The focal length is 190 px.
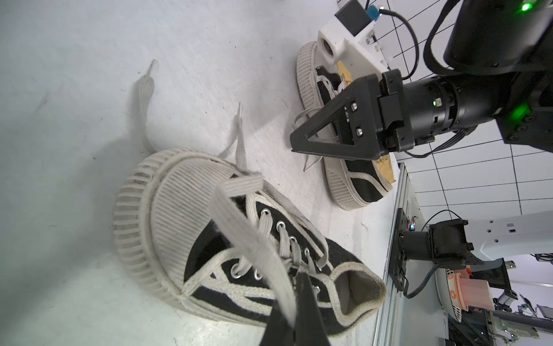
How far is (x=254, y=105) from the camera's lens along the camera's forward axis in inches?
8.46

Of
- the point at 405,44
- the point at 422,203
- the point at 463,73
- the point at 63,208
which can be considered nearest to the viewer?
the point at 63,208

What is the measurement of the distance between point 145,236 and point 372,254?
1.231ft

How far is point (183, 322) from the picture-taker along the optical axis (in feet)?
0.44

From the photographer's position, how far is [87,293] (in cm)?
10.5

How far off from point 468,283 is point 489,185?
31.3cm

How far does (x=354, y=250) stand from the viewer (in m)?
0.33

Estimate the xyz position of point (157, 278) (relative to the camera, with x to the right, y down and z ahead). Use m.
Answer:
(-0.067, 0.051, 0.101)

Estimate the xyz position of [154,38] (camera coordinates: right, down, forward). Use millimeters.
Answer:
(-101, -98, 150)

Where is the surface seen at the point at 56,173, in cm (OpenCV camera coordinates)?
(-12.2, 0.0, 10.4)

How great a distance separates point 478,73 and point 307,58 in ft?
0.59

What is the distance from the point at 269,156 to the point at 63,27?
0.17 m

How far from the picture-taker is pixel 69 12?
11.7 cm

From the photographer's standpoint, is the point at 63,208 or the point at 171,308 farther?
the point at 171,308

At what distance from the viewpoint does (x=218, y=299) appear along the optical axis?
110mm

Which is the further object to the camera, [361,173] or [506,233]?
[506,233]

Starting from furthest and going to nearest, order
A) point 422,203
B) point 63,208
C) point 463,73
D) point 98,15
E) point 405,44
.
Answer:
point 422,203 → point 405,44 → point 463,73 → point 98,15 → point 63,208

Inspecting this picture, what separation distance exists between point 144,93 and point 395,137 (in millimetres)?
188

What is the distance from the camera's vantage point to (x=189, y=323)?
0.14 metres

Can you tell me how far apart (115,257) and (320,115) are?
0.17 m

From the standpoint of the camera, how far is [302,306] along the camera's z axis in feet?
0.23

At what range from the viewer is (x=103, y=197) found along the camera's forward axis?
11.5 cm

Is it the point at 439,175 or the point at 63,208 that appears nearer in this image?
the point at 63,208
